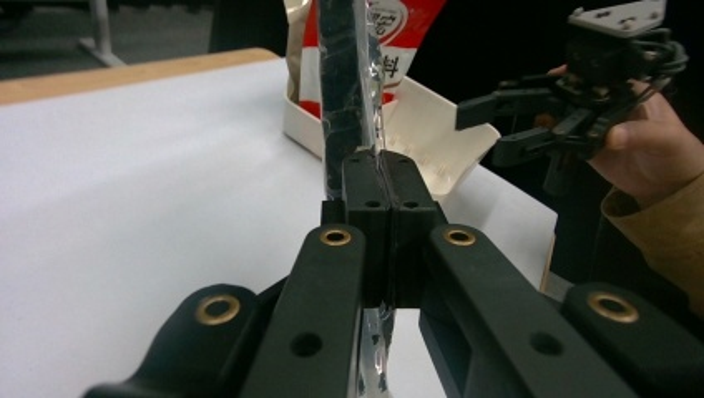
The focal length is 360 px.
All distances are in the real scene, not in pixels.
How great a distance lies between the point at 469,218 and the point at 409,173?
0.37m

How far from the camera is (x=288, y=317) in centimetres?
5.5

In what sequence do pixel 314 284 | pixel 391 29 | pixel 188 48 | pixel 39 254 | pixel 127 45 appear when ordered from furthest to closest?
pixel 188 48, pixel 127 45, pixel 391 29, pixel 39 254, pixel 314 284

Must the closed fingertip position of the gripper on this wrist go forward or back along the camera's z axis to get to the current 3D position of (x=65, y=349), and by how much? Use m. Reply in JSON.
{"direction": "forward", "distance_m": 0.099}

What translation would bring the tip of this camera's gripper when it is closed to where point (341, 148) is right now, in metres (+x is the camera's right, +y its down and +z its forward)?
(-0.008, -0.013, 0.016)

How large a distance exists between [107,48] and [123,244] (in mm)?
1799

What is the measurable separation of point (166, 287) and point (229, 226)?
0.249ft

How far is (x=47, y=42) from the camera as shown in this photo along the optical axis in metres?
1.62

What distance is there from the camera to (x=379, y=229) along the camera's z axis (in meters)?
0.09

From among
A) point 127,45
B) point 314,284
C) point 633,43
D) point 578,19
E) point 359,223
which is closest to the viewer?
point 314,284

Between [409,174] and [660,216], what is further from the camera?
[660,216]

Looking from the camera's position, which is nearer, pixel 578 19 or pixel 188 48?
pixel 578 19

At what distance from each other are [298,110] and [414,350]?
0.28 meters

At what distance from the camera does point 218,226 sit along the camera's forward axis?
30.9 cm

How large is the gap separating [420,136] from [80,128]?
0.38 metres

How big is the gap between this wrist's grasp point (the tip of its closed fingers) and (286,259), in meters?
0.21

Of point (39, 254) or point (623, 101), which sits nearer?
point (39, 254)

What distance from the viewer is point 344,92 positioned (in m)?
0.12

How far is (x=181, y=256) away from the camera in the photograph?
0.28 m

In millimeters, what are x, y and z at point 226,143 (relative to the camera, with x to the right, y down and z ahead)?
(-139, -62, 399)

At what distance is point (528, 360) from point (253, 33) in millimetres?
1426

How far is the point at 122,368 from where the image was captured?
208 mm

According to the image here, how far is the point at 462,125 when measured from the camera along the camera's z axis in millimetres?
325

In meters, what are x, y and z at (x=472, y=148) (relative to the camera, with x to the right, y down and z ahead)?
(0.152, -0.065, 0.456)

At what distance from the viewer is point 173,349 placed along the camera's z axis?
51 mm

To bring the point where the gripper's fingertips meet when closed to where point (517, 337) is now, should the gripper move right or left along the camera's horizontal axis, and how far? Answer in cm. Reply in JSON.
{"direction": "right", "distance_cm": 1.8}

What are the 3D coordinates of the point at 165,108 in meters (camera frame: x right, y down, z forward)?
(-0.214, -0.104, 0.410)
